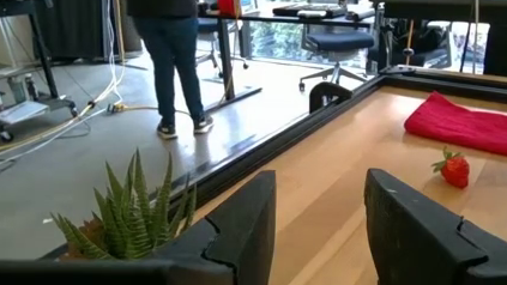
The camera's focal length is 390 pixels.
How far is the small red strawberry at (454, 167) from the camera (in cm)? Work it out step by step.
True span ≈ 3.7 cm
Edges: (446, 181), (463, 155)
Span in pixels = √((463 - 446)² + (181 - 155)²) = 31 px
Depth = focal length · true span / span in pixels = 390 · 3.7 / 31 = 46.5 cm
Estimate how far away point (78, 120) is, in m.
3.009
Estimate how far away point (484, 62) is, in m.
1.010
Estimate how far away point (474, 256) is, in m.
0.061
